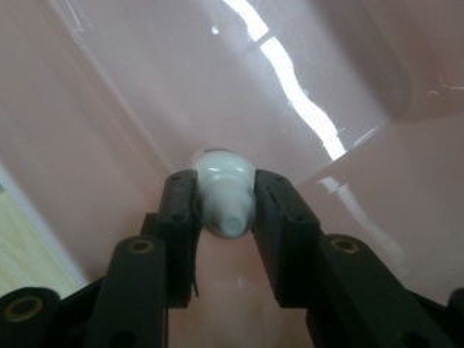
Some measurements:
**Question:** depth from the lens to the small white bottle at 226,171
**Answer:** 0.10 m.

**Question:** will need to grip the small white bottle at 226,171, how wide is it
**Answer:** 0.02 m.

